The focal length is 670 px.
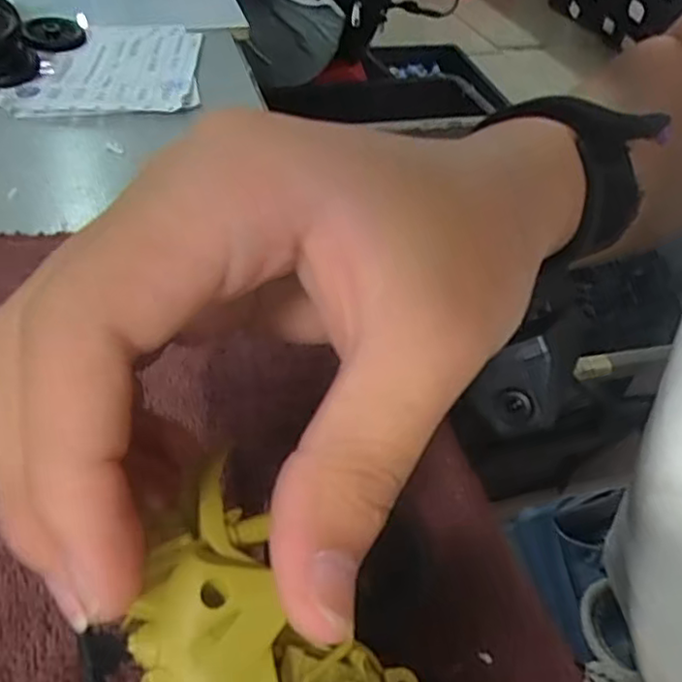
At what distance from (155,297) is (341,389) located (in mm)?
35

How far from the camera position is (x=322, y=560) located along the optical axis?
103 mm

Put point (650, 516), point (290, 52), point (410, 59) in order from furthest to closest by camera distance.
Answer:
point (410, 59) > point (290, 52) > point (650, 516)

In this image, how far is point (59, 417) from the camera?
91 mm

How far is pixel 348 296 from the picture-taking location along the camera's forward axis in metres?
0.117

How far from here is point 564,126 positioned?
192 millimetres

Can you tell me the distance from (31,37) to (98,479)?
418mm

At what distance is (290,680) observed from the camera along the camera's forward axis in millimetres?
105

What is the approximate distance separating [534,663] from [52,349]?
123mm

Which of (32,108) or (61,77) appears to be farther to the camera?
(61,77)

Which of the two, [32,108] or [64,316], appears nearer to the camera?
[64,316]

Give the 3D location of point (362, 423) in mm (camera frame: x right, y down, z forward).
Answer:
(4, 14, 111)

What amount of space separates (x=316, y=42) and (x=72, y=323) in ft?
4.150

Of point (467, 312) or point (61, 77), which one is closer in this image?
point (467, 312)

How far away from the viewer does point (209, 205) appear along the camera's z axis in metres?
0.101

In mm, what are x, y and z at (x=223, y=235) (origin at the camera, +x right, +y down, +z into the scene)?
(-18, -16, 101)

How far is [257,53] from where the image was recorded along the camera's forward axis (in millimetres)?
1220

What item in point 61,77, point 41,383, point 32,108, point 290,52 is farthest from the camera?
point 290,52

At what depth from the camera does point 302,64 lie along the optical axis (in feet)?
4.167

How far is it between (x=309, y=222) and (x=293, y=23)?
122.7cm

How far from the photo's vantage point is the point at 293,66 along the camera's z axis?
1.249 meters

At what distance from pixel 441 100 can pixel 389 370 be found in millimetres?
1245

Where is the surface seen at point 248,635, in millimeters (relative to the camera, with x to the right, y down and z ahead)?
(-15, 47, 103)
